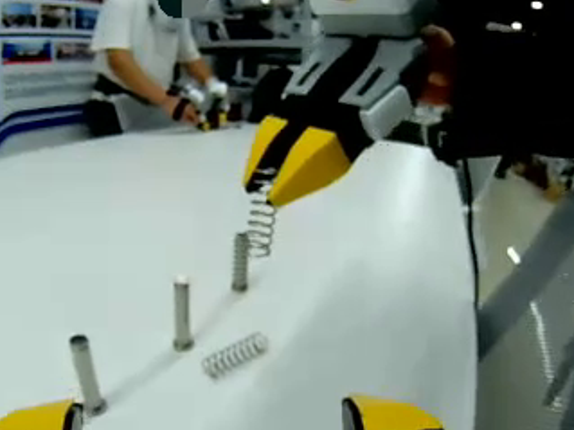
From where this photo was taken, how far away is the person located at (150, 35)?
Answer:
135.0 cm
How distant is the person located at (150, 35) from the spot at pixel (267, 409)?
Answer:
150.5 cm
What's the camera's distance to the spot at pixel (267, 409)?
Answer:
22.9 cm
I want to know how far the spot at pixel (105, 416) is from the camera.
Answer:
19.6 cm
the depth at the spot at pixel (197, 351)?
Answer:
27.5 cm
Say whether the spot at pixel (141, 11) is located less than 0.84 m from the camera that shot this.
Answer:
No
